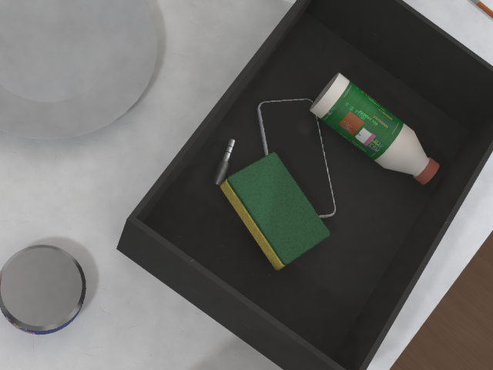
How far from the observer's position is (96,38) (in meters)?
0.92

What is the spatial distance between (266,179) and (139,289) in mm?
177

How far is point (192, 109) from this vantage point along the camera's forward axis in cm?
92.3

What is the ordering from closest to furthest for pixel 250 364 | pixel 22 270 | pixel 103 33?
pixel 22 270
pixel 250 364
pixel 103 33

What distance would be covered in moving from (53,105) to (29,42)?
0.08 metres

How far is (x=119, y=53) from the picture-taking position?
3.001 ft

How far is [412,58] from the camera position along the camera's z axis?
947 millimetres

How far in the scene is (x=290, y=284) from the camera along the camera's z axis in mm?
883

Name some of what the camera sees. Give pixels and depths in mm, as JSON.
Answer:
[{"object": "bottle", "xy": [373, 129], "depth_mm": 904}, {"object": "phone", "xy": [298, 149], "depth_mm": 926}]

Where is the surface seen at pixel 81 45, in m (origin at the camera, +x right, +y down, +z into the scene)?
(-0.185, -0.155, 0.911)

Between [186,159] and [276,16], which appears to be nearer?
[186,159]

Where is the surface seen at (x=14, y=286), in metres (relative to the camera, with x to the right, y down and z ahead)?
(-0.224, 0.098, 0.785)

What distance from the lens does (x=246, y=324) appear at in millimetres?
797

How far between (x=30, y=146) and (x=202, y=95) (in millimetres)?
201

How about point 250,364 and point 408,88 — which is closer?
point 250,364

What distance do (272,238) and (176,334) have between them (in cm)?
14.0

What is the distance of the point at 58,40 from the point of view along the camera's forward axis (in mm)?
906

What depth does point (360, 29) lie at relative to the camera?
960 millimetres
